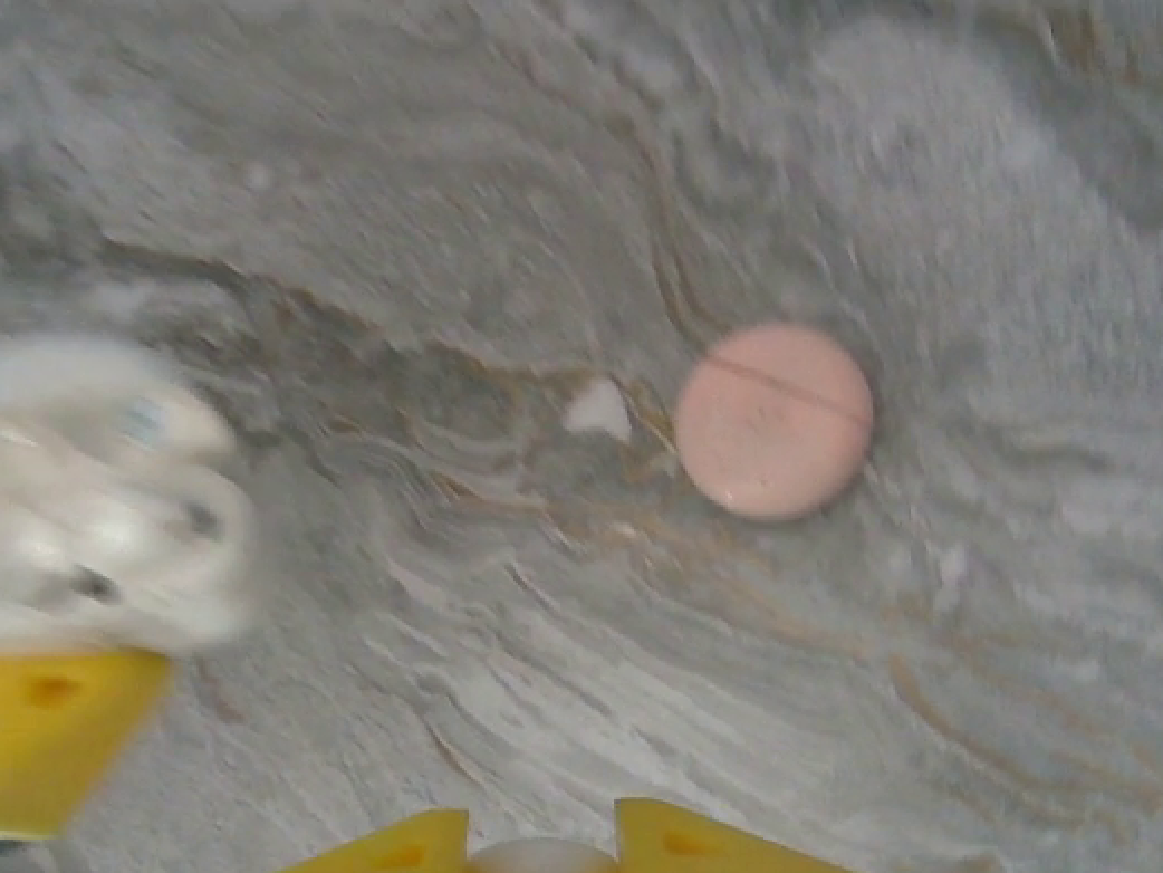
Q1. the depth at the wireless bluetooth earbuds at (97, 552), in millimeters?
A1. 118 mm.

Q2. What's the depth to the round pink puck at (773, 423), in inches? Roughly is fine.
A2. 8 in.

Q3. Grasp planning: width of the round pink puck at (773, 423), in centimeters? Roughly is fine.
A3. 5 cm.

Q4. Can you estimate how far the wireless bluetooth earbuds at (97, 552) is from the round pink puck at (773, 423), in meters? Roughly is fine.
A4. 0.16 m.

